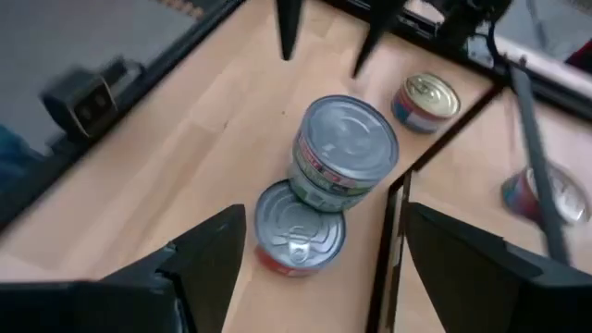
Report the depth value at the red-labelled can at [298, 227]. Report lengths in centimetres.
26.6 centimetres from the camera.

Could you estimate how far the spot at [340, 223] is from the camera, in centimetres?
Roughly 27.7 centimetres.

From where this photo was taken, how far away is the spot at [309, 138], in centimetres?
About 23.9 centimetres from the camera.

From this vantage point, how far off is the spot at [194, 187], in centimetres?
29.3 centimetres.

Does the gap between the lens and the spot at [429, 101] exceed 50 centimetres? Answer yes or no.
no

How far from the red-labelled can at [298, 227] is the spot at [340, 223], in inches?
Around 1.6 inches, point to point.

